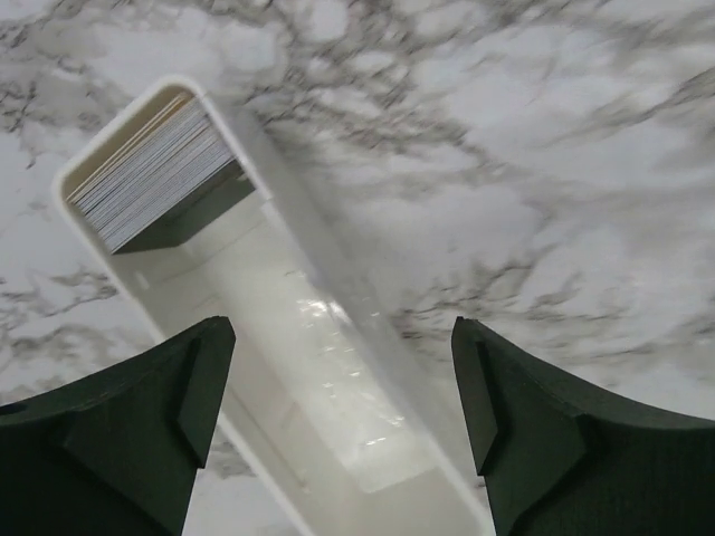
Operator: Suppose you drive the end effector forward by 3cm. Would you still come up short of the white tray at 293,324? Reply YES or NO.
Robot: YES
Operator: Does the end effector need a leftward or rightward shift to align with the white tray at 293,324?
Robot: left
